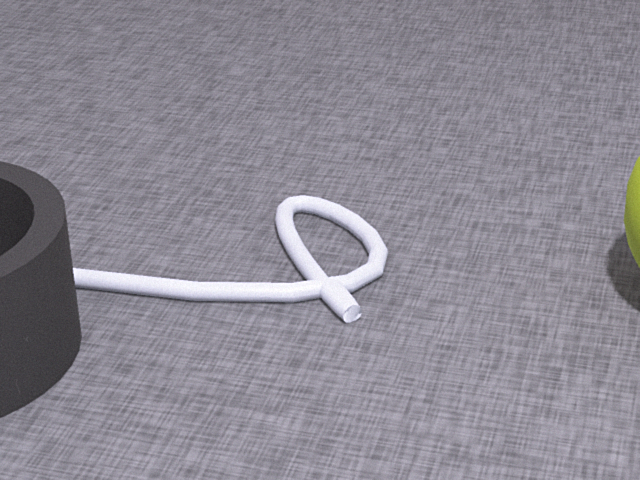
Q: What depth would a depth sensor at the camera report for point (x=72, y=214) (inches)?
A: It's roughly 21.3 in from the lens.
Q: In this picture, how far from the camera is point (x=13, y=324) (inches)?
A: It's 16.4 in away.
Q: For my depth test, please say which of point (x=51, y=226) and point (x=3, y=155) is the farther object.
A: Probably point (x=3, y=155).
Q: Less than 40 in from the camera: is that where point (x=633, y=226) is? (yes/no)
A: Yes
